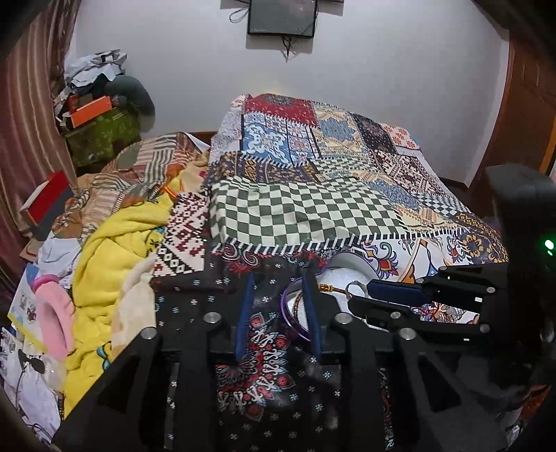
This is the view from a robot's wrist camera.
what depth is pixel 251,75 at 1136 mm or so.
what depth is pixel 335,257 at 201 mm or so.
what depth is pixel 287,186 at 306 mm or so.
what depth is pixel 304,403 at 122 mm or so.
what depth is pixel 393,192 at 343 mm or so.
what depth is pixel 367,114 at 1327 mm or so.
